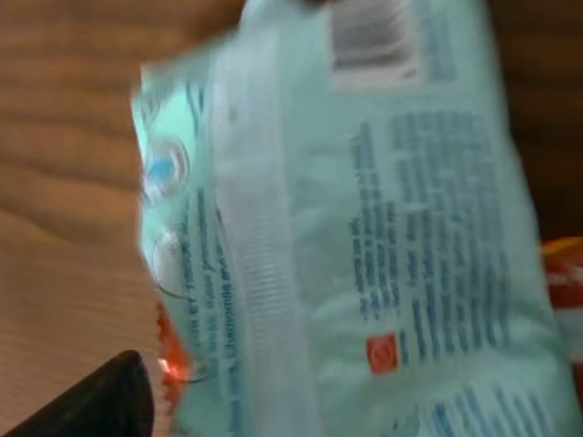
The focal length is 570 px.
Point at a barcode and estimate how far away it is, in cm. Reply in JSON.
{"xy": [373, 47], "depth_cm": 9.8}
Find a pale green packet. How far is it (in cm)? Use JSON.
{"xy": [381, 390], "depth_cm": 8.0}
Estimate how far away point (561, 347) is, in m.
0.090
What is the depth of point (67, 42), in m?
0.170
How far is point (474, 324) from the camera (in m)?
0.087
